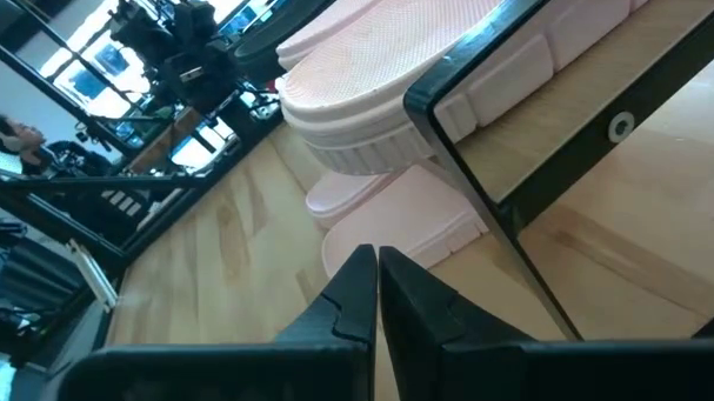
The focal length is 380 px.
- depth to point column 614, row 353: 3 cm
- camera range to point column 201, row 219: 66 cm
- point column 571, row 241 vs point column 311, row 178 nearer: Point column 571, row 241
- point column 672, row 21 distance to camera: 9 cm
